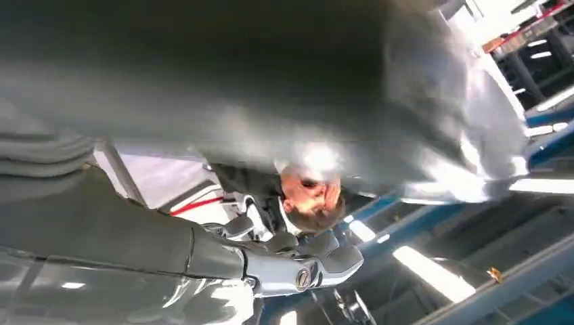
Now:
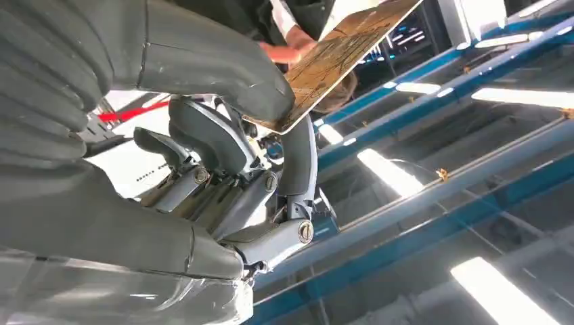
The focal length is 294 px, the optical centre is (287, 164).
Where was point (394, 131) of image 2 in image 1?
[429, 226]
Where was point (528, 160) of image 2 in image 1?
out of view
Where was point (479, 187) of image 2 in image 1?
[545, 291]
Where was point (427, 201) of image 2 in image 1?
[484, 307]
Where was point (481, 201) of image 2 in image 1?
[553, 309]
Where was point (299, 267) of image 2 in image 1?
out of view
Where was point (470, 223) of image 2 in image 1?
out of view
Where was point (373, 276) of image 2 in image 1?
out of view
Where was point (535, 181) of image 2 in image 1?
out of view
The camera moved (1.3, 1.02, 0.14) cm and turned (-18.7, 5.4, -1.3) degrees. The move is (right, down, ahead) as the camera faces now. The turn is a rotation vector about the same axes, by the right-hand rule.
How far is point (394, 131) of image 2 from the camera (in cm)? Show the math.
Same point in image 1: (429, 226)
Lens distortion: small
Corrected for the turn = (429, 226) rotated by (18.7, -5.4, 1.3) degrees = (394, 131)
Disparity in x = 394 - 394 = 0 px, too small to triangulate
Depth by eye ≈ 401.2 cm
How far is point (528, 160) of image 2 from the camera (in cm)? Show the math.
Same point in image 1: out of view, so can't triangulate
Depth by eye ≈ 228.2 cm
